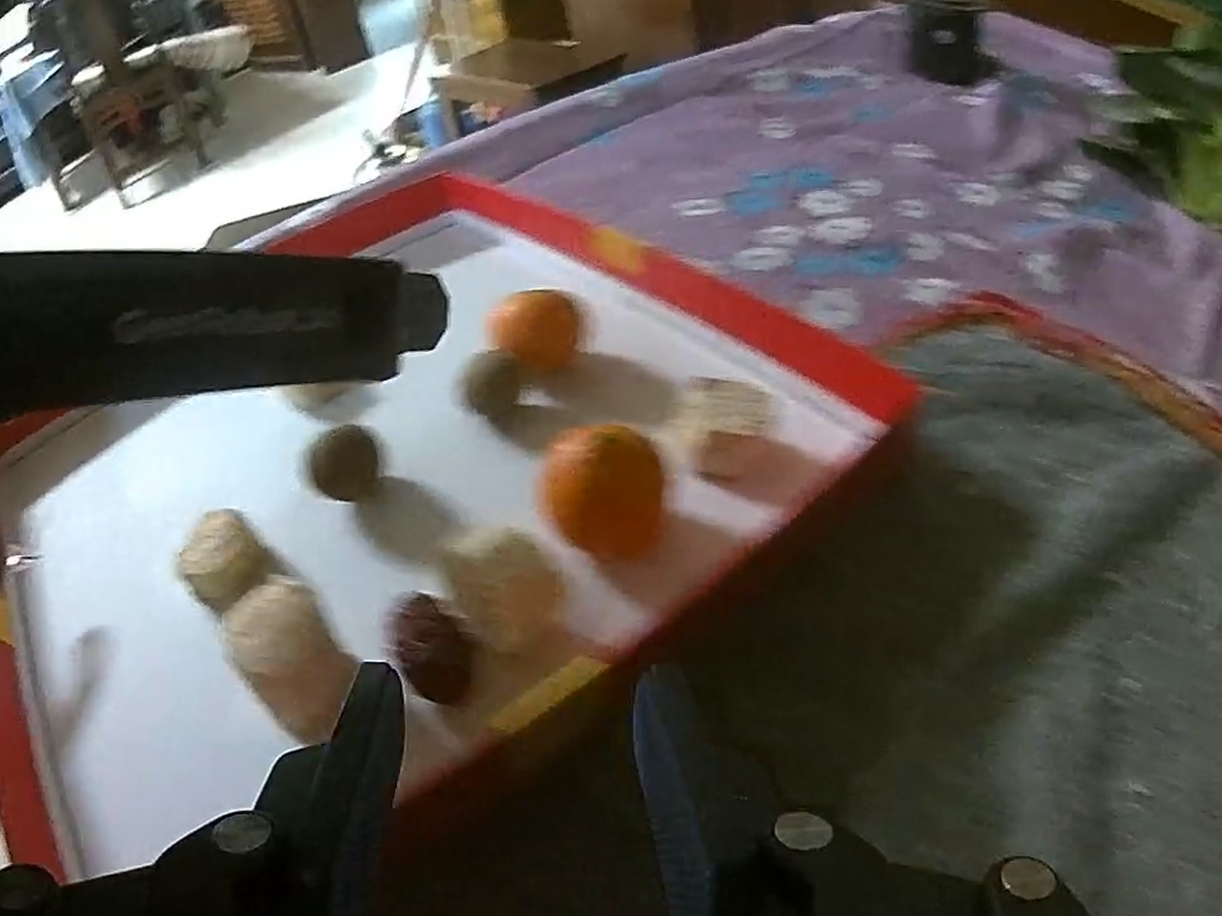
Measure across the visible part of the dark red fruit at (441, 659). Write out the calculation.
Actual span ≈ 2.9 cm
Edges: (399, 601), (469, 697)
Apparent span = sqrt((469 - 399)^2 + (697 - 601)^2) = 119 px
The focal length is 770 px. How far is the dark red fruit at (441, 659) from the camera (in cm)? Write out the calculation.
Distance from the camera = focal length * actual span / apparent span = 770 * 2.9 / 119 = 18.8 cm
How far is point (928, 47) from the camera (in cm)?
40.2
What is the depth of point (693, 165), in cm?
36.9
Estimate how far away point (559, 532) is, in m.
0.193
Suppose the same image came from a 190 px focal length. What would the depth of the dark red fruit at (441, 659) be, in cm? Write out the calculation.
Distance from the camera = focal length * actual span / apparent span = 190 * 2.9 / 119 = 4.6 cm
